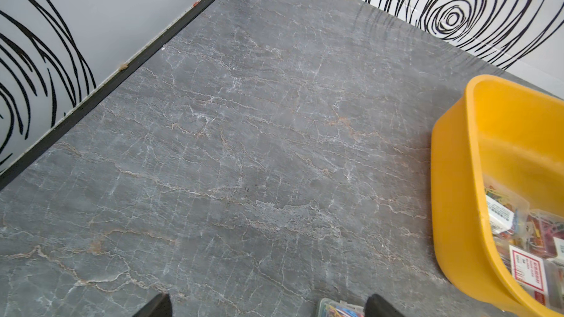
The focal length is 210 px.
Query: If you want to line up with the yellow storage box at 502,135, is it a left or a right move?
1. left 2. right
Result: 2. right
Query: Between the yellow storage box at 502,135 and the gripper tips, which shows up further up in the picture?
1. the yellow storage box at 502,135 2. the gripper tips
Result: 1. the yellow storage box at 502,135
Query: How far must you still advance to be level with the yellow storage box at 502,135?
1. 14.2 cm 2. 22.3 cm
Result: 2. 22.3 cm
